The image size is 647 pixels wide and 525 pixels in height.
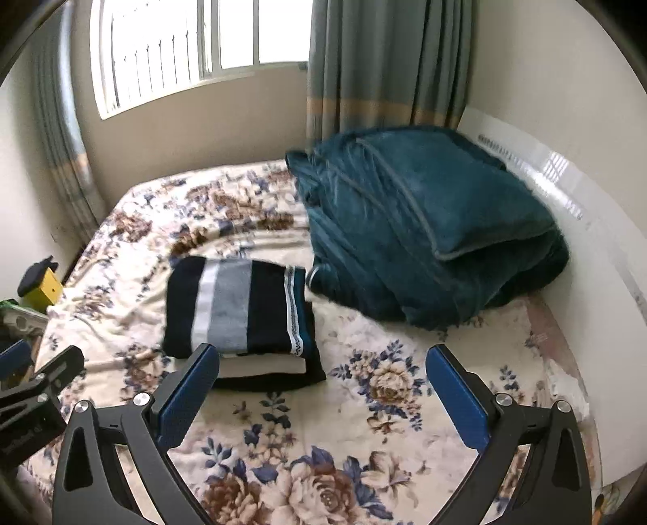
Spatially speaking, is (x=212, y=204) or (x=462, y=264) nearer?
(x=462, y=264)

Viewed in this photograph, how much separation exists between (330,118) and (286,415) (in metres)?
1.232

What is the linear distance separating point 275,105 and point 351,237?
1005 millimetres

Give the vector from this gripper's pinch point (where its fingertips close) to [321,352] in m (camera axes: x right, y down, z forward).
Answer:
(-0.001, 0.140, 0.410)

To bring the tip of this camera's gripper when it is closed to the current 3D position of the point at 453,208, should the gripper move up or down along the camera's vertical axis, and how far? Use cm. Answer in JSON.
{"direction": "up", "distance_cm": 18.1}

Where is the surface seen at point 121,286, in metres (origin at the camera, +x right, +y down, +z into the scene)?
(-0.645, 0.042, 0.620)

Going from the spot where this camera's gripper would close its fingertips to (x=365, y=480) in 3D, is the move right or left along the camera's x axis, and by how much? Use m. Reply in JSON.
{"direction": "right", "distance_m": 0.083}

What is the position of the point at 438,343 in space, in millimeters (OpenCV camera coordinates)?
(273, 165, 526)

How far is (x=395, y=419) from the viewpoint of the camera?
43.8cm

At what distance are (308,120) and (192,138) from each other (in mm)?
706

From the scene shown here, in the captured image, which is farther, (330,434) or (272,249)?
(272,249)

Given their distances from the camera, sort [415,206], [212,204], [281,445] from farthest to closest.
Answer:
[212,204] → [415,206] → [281,445]

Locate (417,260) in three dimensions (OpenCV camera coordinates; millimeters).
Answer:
(210, -27, 524)

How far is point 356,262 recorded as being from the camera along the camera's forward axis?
1.997 ft

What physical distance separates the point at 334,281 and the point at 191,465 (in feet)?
1.756

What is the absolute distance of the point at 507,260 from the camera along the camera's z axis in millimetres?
499

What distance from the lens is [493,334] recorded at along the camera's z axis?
0.527 m

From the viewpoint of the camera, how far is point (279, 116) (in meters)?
1.171

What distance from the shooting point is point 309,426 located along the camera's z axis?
1.401 feet

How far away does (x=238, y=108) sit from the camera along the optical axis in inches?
43.65

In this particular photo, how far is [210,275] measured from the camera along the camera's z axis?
505 millimetres

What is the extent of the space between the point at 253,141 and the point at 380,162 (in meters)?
0.871

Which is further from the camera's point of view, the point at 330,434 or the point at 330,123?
the point at 330,123

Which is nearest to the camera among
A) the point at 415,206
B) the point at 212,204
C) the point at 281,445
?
the point at 281,445

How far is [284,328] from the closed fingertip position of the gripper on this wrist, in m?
0.328

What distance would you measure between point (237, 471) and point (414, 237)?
2.054 ft

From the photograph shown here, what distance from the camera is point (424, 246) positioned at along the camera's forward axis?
0.522m
